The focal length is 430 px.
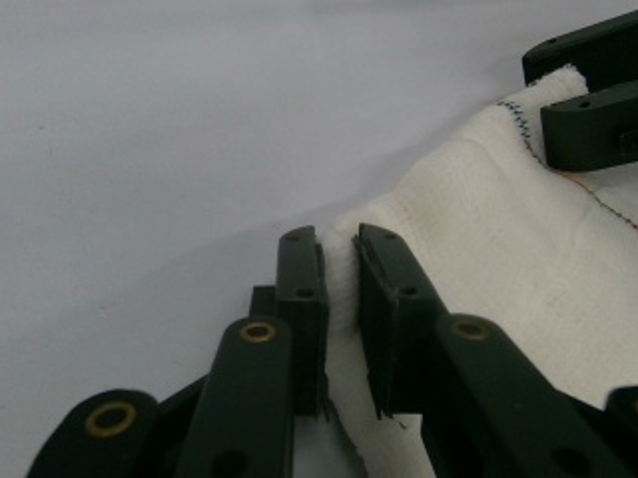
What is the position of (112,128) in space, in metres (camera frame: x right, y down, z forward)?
(-0.061, -0.033, 0.124)

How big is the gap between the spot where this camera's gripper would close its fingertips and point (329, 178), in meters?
0.035

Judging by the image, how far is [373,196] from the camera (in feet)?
0.444

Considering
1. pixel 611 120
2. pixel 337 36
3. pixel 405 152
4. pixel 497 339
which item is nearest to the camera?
pixel 497 339

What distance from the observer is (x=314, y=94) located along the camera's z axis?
153mm

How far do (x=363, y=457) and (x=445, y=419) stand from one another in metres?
0.022

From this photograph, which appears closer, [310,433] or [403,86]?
[310,433]

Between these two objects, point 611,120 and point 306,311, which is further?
point 611,120

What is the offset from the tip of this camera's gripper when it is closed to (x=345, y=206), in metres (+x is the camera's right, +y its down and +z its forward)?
(0.005, -0.017, 0.019)

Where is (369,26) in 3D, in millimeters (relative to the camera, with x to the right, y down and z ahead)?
(21, -89, 182)

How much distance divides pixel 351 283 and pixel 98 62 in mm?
111

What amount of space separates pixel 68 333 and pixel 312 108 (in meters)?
0.102

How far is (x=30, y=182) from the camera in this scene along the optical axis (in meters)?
0.109

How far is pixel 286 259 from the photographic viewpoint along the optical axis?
8.6 centimetres

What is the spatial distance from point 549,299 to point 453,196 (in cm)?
3.6

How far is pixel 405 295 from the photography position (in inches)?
2.88

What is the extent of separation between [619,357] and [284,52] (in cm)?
14.1

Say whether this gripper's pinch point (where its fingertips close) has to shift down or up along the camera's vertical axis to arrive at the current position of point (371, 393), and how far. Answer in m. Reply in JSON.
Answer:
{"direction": "down", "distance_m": 0.023}

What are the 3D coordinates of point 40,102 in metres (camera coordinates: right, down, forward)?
(-0.082, -0.040, 0.122)

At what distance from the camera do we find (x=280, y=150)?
137 millimetres

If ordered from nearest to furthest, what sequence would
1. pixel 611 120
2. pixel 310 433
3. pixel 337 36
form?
pixel 310 433, pixel 611 120, pixel 337 36

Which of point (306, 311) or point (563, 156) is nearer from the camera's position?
point (306, 311)

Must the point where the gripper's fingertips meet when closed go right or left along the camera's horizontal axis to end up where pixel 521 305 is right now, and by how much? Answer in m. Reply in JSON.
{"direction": "right", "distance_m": 0.048}

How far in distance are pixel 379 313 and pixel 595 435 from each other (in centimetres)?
3.7

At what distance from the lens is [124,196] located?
0.376ft

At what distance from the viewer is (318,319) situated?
0.244 ft

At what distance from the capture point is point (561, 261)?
126 millimetres
